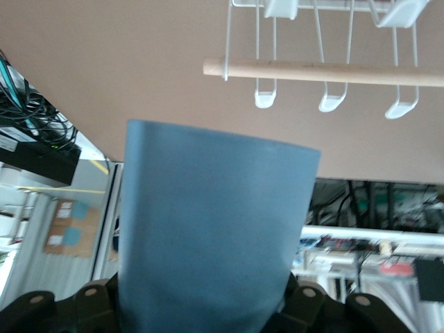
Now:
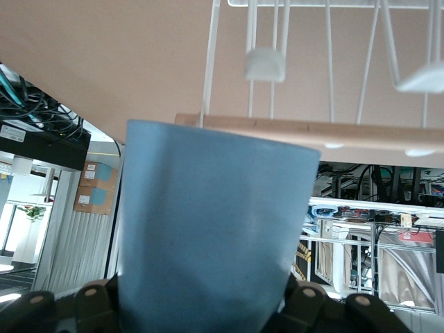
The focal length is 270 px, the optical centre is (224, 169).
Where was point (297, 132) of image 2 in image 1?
[304, 67]
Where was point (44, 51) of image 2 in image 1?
[57, 52]
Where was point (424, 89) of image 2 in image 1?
[397, 21]
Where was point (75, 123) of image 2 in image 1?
[69, 136]
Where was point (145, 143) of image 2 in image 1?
moved
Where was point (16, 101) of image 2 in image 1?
[17, 103]
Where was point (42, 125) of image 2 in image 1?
[37, 132]
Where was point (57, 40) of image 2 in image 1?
[72, 40]
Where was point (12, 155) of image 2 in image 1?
[2, 164]
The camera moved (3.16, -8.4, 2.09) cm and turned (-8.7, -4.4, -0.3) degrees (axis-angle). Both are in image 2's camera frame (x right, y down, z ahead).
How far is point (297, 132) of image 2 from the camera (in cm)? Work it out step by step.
Match in image 1: (304, 67)
Lens distortion: small
With the camera's turn undone = (304, 67) rotated by (8.7, 4.4, 0.3) degrees = (335, 14)
Parallax in y = 14 - 132 = -118 px
Pixels from centre = 14 - 169 = -155 px
Depth = (focal length · move down - pixels from centre · move ahead) / parallax = (270 · (-8.4) - (-155) · 2.09) / (-118) = (-2268 - (-323.95)) / (-118) = -1944.05 / (-118) = 16.5 cm
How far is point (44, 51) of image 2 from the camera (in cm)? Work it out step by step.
Match in image 1: (57, 52)
Lens distortion: small
With the camera's turn undone = (57, 52) rotated by (8.7, 4.4, 0.3) degrees = (73, 5)
Parallax in y = 5 - 51 = -46 px
Pixels from centre = 5 - 169 = -164 px
Depth = (focal length · move down - pixels from centre · move ahead) / parallax = (270 · (-8.4) - (-164) · 2.09) / (-46) = (-2268 - (-342.76)) / (-46) = -1925.24 / (-46) = 41.9 cm
